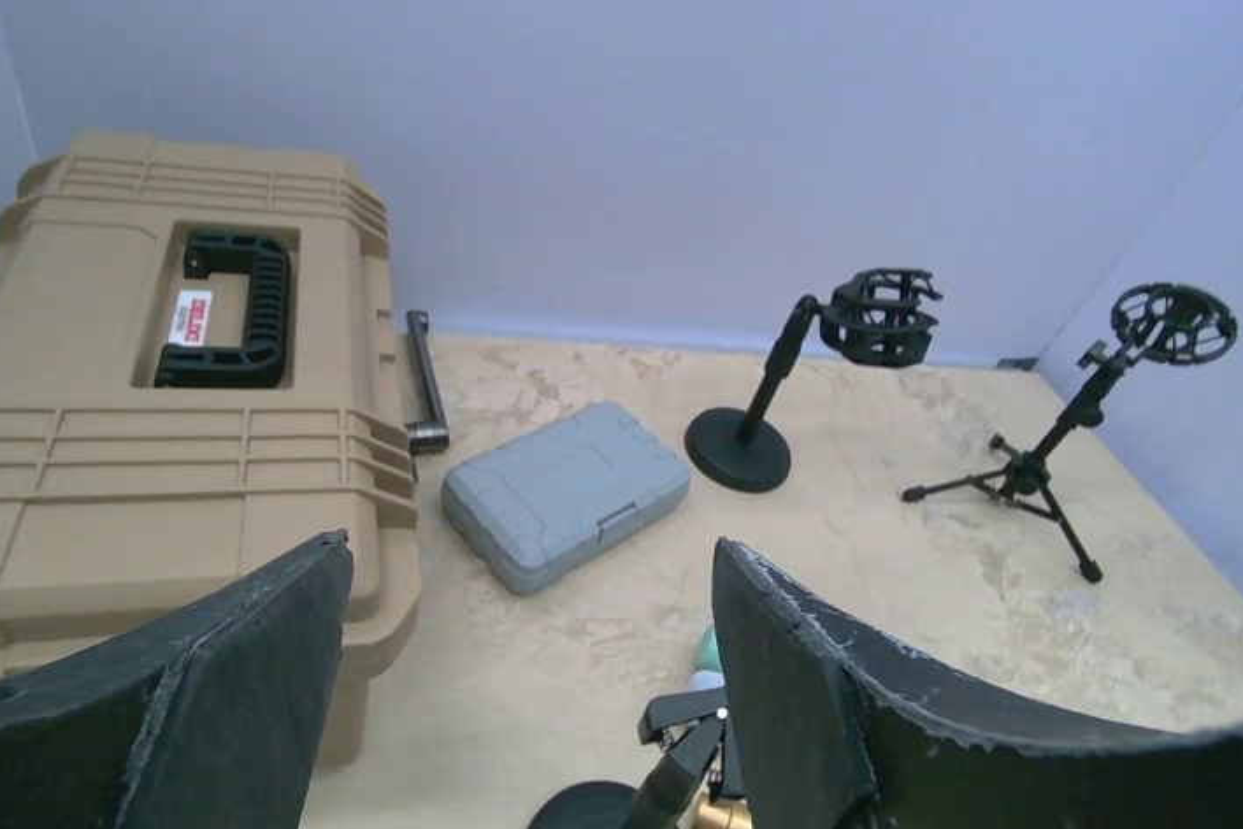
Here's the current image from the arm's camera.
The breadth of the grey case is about 12.2 cm.
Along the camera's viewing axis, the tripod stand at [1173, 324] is 67.7 cm out.
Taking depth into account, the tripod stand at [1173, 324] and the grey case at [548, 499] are 59.0 cm apart.
